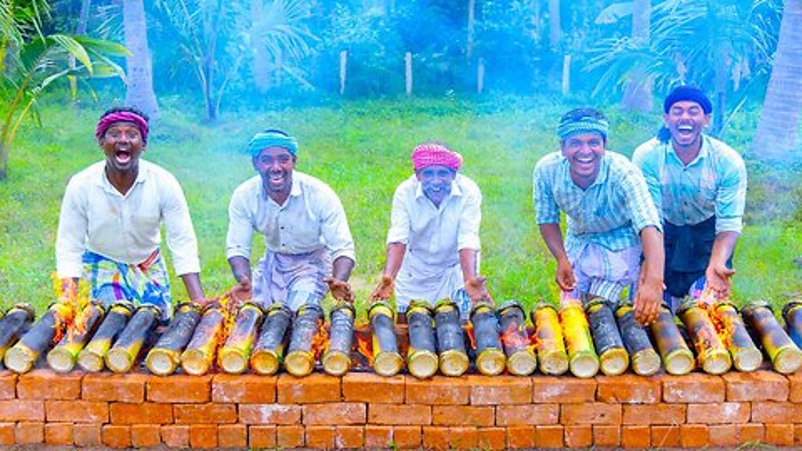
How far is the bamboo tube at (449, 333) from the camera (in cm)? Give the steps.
Opposite edges: (448, 300), (455, 376)
Real size ≈ 34.9 cm
Size in pixels = √((455 - 448)² + (376 - 300)²) = 76 px
Focal length ≈ 960 px
Distance = focal length · real size / size in pixels = 960 · 34.9 / 76 = 440.8 cm
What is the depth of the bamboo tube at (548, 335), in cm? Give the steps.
Opposite edges: (544, 303), (554, 375)
Real size ≈ 33.0 cm
Size in pixels = √((554 - 544)² + (375 - 303)²) = 73 px
Distance = focal length · real size / size in pixels = 960 · 33.0 / 73 = 434.0 cm
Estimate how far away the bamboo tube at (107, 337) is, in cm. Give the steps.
Opposite edges: (121, 303), (86, 371)
Real size ≈ 35.2 cm
Size in pixels = √((121 - 86)² + (371 - 303)²) = 76 px
Distance = focal length · real size / size in pixels = 960 · 35.2 / 76 = 444.6 cm
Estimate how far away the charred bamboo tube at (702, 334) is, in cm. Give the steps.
Opposite edges: (692, 303), (720, 374)
Real size ≈ 34.9 cm
Size in pixels = √((720 - 692)² + (374 - 303)²) = 76 px
Distance = focal length · real size / size in pixels = 960 · 34.9 / 76 = 440.8 cm
